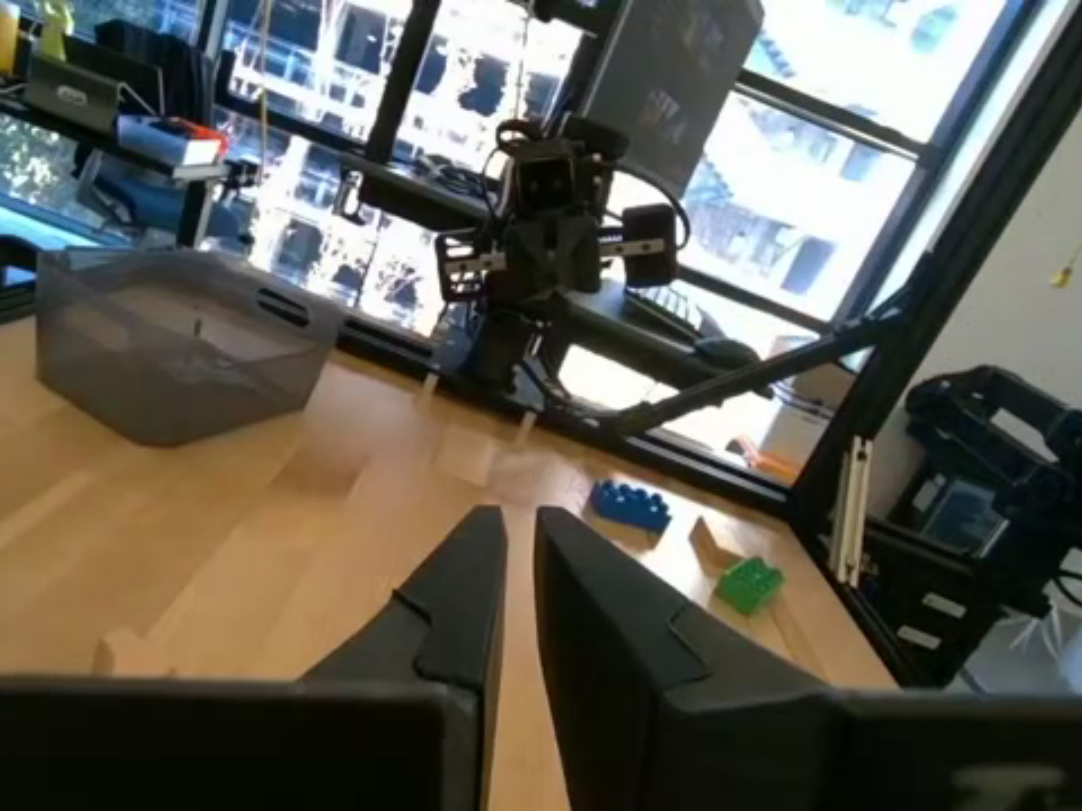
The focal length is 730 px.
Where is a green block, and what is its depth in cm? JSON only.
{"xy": [749, 584], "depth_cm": 58.5}
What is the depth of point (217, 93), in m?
3.559
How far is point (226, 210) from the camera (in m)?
3.337
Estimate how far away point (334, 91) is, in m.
3.465
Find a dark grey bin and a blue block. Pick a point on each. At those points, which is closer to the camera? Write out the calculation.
Dark grey bin: at (183, 341), depth: about 45.7 cm
Blue block: at (623, 503), depth: about 64.5 cm
Compare the depths: 45.7 < 64.5
Answer: dark grey bin
